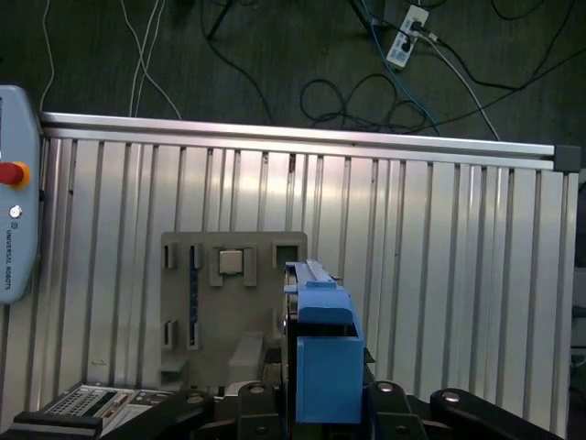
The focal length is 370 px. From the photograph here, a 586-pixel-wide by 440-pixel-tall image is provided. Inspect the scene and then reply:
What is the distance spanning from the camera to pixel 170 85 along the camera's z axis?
1.379 m

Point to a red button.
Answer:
(11,173)

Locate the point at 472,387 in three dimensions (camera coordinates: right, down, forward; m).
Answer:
(0.261, 0.235, 0.518)

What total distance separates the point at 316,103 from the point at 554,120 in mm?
920

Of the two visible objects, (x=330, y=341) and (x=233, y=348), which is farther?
(x=233, y=348)

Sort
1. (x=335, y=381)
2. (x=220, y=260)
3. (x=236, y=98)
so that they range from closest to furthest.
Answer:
(x=335, y=381) < (x=220, y=260) < (x=236, y=98)

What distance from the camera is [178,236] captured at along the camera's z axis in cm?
51.3

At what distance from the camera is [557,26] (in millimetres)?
1391

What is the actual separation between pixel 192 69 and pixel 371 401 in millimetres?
1481

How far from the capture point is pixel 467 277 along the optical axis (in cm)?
52.2

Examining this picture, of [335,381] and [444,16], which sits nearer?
[335,381]

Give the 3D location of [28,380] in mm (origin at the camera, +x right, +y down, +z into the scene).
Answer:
(-379, 226, 520)

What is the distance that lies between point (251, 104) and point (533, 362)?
118.5 centimetres

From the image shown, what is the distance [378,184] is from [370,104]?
0.953 meters

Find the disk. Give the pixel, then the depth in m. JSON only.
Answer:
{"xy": [325, 368], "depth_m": 0.112}

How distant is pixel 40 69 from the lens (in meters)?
1.399

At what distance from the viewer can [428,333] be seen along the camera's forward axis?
0.519 m

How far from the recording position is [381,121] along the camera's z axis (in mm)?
1373

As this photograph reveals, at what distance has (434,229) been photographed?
20.61 inches
